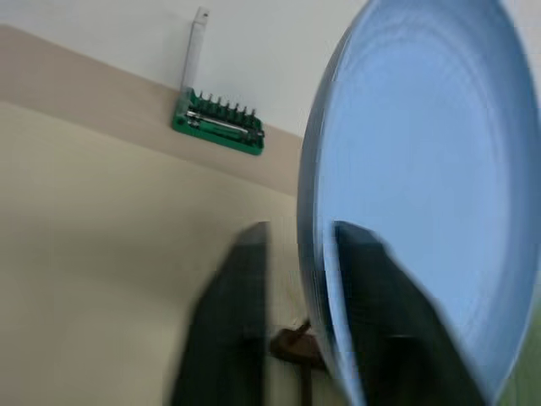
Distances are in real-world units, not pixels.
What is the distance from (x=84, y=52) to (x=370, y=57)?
59.2 centimetres

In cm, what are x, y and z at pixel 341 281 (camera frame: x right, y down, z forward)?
(1.6, 1.8, 7.7)

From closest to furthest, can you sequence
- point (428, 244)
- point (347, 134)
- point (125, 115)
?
point (347, 134), point (428, 244), point (125, 115)

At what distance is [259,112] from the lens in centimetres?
64.3

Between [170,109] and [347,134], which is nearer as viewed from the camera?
[347,134]

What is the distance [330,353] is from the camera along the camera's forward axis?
8.7cm

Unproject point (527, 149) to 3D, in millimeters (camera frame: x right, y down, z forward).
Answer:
(154, -33, 198)

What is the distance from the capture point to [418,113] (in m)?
0.152

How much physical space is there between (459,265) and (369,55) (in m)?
0.123

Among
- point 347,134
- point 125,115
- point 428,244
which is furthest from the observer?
point 125,115

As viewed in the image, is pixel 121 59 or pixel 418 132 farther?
pixel 121 59

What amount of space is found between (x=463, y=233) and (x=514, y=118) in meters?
0.076

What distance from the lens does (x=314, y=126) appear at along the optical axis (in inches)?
3.98

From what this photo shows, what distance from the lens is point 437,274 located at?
165mm

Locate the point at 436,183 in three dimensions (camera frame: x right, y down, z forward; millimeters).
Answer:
(87, -11, 175)

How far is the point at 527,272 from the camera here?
0.187 meters

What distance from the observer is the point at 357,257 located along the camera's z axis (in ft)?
0.253

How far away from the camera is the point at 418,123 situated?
0.500 ft

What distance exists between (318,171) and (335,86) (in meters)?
0.030

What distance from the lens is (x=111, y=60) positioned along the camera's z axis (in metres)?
0.568

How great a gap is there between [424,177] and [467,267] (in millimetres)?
61

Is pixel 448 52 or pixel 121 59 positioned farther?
pixel 121 59
